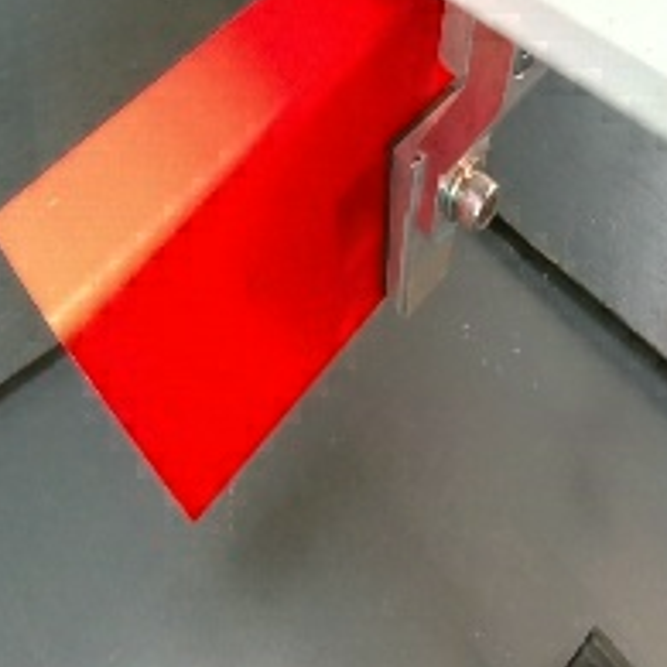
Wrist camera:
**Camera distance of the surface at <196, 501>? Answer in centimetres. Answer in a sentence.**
Relative to the camera, the surface at <196, 501> sits at a depth of 11.7 centimetres.

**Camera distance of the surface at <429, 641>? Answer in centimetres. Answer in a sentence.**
Relative to the camera, the surface at <429, 641> sits at a depth of 18.9 centimetres.

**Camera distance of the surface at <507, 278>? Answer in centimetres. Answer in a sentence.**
Relative to the camera, the surface at <507, 278> sits at a depth of 27.3 centimetres.

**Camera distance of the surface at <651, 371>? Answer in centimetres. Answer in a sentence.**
Relative to the camera, the surface at <651, 371> sits at a depth of 24.8 centimetres.

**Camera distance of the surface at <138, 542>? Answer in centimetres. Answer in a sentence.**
Relative to the camera, the surface at <138, 542> sits at a depth of 20.3 centimetres.

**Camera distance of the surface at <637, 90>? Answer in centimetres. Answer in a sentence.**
Relative to the camera, the surface at <637, 90> sits at a depth of 6.4 centimetres.

